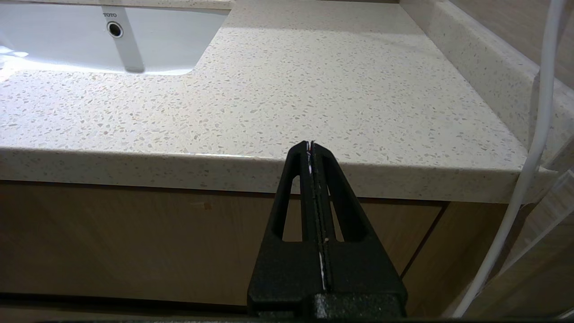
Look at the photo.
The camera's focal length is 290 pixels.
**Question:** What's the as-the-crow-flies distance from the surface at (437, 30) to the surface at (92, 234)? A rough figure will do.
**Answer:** 20 inches

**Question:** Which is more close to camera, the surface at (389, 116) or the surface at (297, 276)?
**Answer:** the surface at (297, 276)

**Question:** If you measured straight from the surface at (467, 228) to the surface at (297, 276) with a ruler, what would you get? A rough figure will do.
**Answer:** 12 inches

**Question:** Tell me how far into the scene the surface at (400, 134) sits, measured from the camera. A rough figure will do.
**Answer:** 10 inches

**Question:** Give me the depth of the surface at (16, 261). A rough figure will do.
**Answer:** 15 inches

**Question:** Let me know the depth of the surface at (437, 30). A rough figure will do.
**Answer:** 16 inches

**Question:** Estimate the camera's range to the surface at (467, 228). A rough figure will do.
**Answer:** 12 inches

